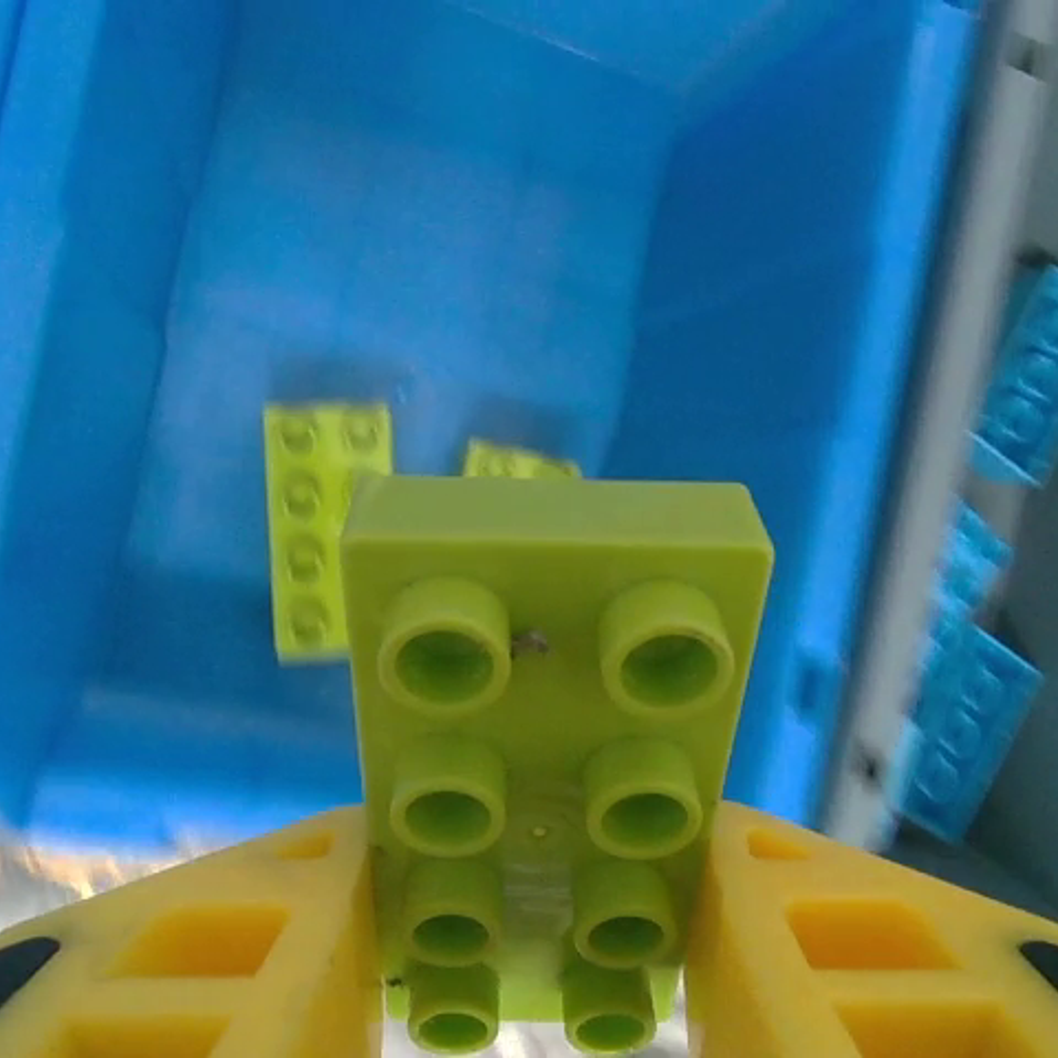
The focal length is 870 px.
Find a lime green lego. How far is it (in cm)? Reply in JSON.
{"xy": [552, 633], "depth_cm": 6.6}
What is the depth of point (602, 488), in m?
0.068
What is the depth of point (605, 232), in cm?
25.5
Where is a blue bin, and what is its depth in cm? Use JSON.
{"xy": [611, 236], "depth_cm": 25.6}
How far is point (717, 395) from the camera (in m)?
0.201
